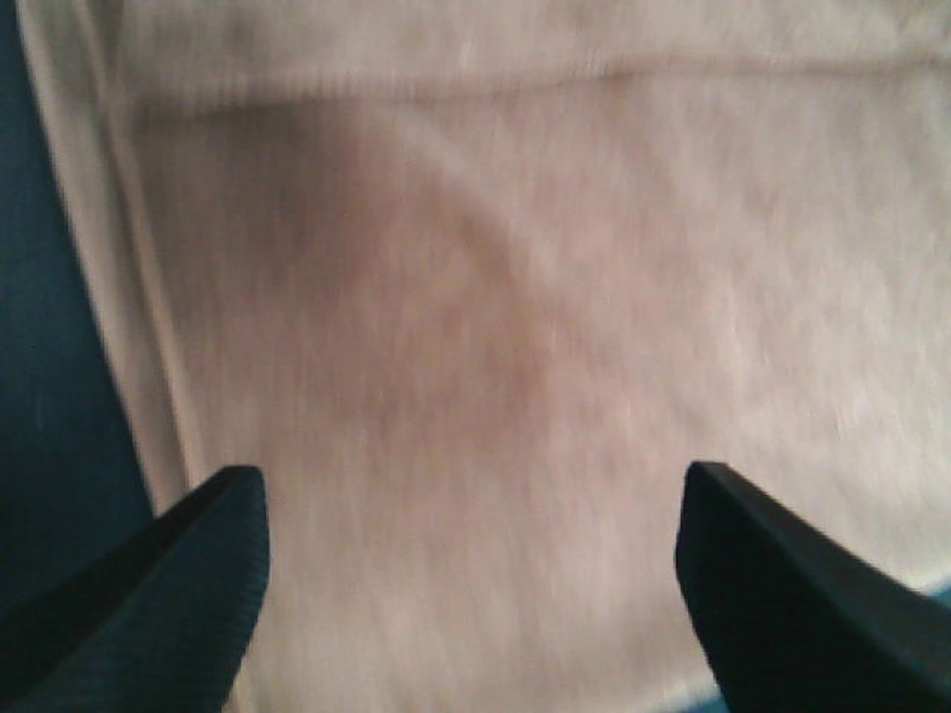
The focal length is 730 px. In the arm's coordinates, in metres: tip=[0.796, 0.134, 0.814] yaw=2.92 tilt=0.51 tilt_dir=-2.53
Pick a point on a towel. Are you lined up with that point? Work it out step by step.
Towel: pixel (505, 373)
Where the gripper would land: (363, 446)
Error right in the picture ≈ 0.040 m
Error up in the picture ≈ 0.019 m
Picture right, in the arm's axes = (cos(yaw), sin(yaw)) = (cos(2.92), sin(2.92)) = (-0.976, 0.220)
Picture up, in the arm's axes = (-sin(yaw), cos(yaw)) = (-0.220, -0.976)
Move = error right × picture right + error up × picture up = 0.040 × (-0.976, 0.220) + 0.019 × (-0.220, -0.976) = (-0.043, -0.010) m
Target = tip + move = (0.796, 0.134) + (-0.043, -0.010) = (0.753, 0.124) m
Length of the move = √((-0.043)² + (-0.010)²) = 0.044 m
Lined up (within 0.02 m)? 0.044 ≥ 0.02, so no
